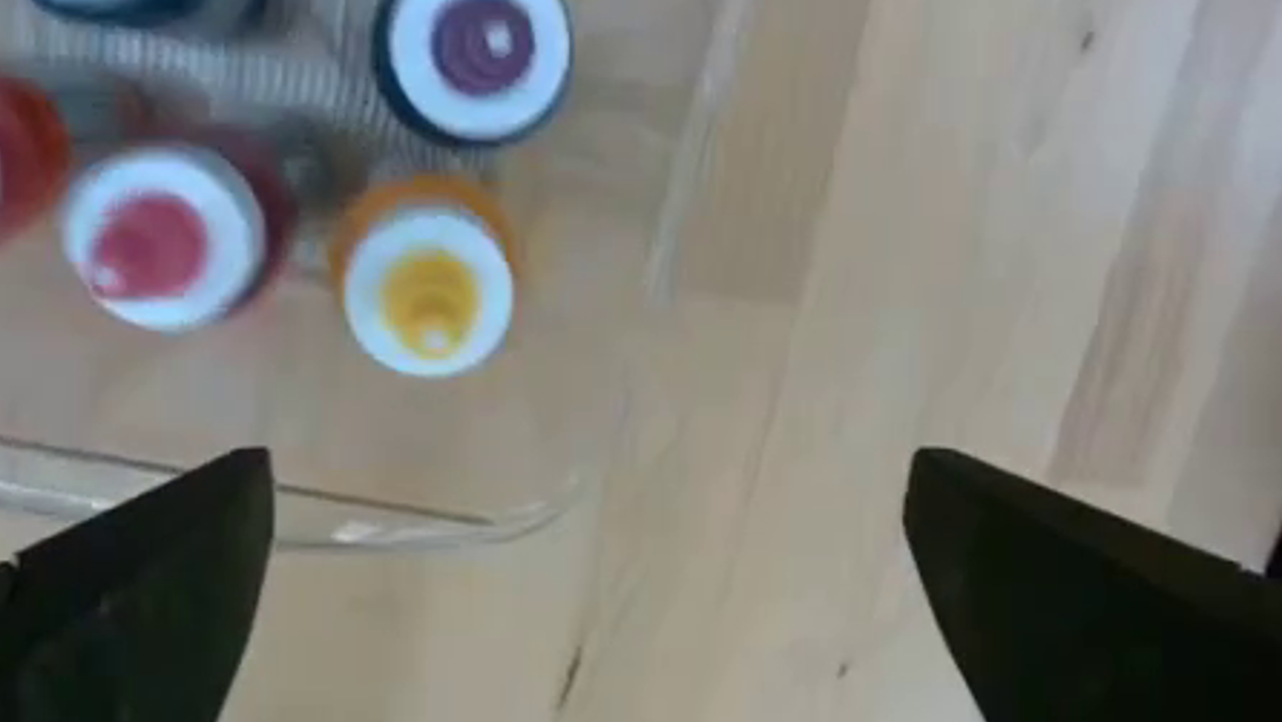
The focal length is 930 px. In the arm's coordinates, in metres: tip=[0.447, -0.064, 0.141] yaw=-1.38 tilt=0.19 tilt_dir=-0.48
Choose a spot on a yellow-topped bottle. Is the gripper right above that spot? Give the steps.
Yellow-topped bottle: at (426, 291)
Where the gripper would land: (492, 296)
Gap right in the picture ≈ -0.019 m
Gap up in the picture ≈ 0.014 m
Picture right, in the arm's axes = (cos(yaw), sin(yaw)) = (cos(-1.38), sin(-1.38)) = (0.190, -0.982)
Picture up, in the arm's axes = (-sin(yaw), cos(yaw)) = (0.982, 0.190)
Move = gap right × picture right + gap up × picture up = -0.019 × (0.190, -0.982) + 0.014 × (0.982, 0.190) = (0.010, 0.021) m
Target = tip + move = (0.447, -0.064) + (0.010, 0.021) = (0.457, -0.043) m
Length of the move = √(0.010² + 0.021²) = 0.023 m
Lined up (within 0.02 m)? 0.023 ≥ 0.02, so no
